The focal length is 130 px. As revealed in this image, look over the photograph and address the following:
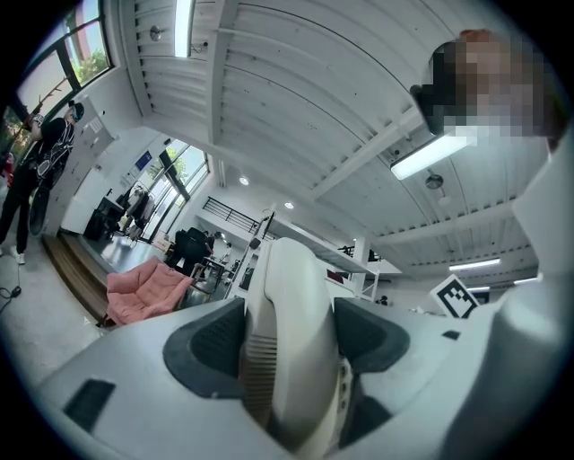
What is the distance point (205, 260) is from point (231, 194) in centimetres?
504.8

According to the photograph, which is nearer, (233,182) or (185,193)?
(185,193)

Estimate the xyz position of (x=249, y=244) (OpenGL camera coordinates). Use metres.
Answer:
(-0.369, -0.137, -1.254)

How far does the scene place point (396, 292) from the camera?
3791 millimetres

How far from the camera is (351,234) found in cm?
269.2

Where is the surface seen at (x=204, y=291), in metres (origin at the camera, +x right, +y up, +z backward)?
(-1.156, -0.837, -1.579)

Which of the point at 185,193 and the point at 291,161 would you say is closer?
the point at 291,161

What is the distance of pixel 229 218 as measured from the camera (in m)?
7.166

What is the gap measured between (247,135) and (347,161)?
1477 mm

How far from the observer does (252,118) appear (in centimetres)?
145.2

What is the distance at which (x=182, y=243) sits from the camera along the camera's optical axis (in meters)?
1.830

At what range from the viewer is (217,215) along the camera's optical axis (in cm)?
702.3

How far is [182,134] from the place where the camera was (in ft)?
5.413

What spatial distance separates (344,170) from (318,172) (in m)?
0.481

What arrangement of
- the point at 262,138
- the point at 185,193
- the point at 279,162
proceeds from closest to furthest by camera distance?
the point at 262,138, the point at 279,162, the point at 185,193

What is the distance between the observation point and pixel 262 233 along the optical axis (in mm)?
1326

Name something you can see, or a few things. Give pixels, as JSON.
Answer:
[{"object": "handset", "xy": [295, 341]}]

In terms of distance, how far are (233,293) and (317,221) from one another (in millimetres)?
5622
